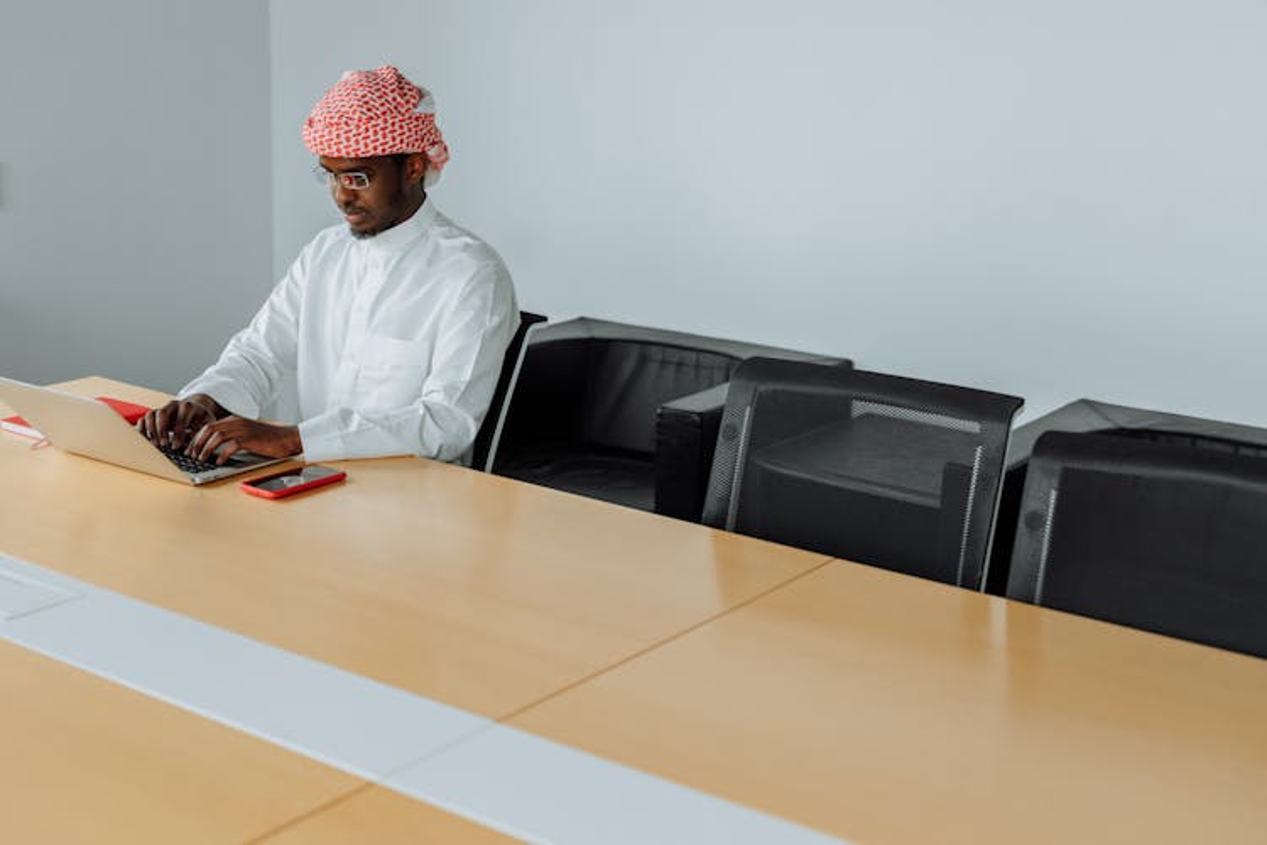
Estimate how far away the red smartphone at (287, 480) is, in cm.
261.7
